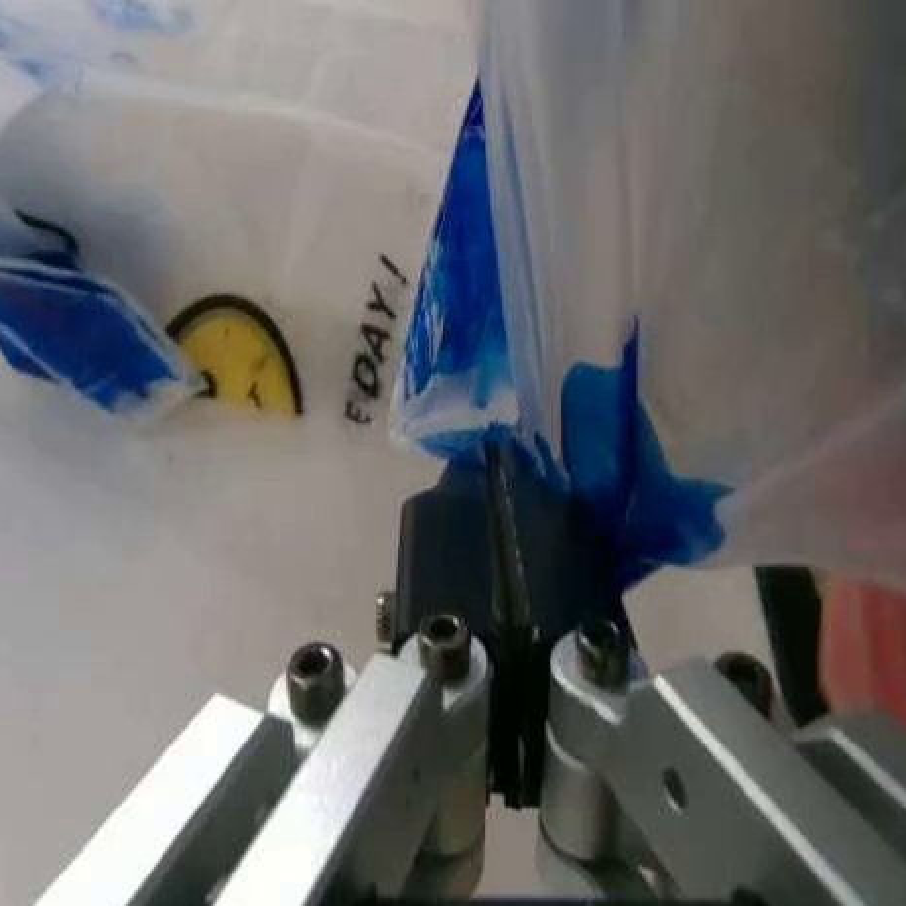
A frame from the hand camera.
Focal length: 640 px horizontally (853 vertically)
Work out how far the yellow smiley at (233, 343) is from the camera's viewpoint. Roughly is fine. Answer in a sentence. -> Along the camera's viewing axis, the yellow smiley at (233, 343) is 31cm out.
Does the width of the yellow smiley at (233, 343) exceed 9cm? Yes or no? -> no
